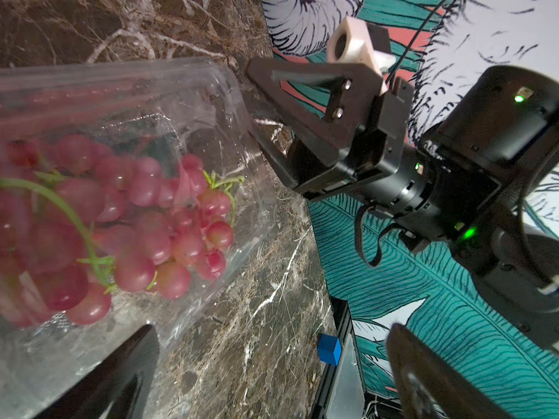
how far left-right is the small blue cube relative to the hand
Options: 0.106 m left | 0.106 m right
0.106 m right
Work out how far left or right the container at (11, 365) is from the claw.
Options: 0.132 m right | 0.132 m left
0.132 m left
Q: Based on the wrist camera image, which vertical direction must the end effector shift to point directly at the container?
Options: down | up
down
